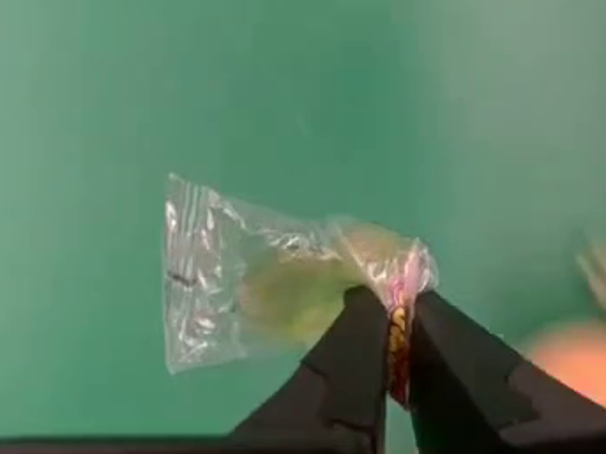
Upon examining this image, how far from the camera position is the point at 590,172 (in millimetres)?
176

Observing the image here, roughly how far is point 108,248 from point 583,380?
164mm

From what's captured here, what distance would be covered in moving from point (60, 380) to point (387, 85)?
0.527 ft

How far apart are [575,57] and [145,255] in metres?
0.15

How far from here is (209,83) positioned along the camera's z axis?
7.32 inches

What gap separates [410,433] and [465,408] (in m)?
0.15

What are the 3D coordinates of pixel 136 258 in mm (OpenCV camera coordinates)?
(-58, 11, 203)

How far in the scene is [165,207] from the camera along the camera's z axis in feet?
0.65

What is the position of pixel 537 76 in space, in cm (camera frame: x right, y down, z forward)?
(7.3, -4.6, 17.2)

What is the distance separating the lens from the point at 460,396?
0.07 meters

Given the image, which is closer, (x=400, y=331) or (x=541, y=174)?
(x=400, y=331)

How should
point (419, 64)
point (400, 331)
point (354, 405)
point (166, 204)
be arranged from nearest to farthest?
point (354, 405)
point (400, 331)
point (419, 64)
point (166, 204)

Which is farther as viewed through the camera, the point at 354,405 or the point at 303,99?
the point at 303,99

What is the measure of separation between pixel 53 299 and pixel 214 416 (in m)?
0.07

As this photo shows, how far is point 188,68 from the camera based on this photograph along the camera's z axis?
18.6 centimetres

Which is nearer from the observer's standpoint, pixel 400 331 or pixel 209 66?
pixel 400 331

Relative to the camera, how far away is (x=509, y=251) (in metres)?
0.19

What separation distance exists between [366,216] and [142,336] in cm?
9.2

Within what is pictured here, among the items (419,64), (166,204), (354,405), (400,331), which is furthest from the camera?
(166,204)

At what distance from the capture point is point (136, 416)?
218mm

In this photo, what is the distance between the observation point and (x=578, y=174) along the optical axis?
17.7 centimetres

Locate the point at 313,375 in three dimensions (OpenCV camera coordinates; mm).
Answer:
(1, 18, 70)

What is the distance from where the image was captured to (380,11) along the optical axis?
0.17 metres
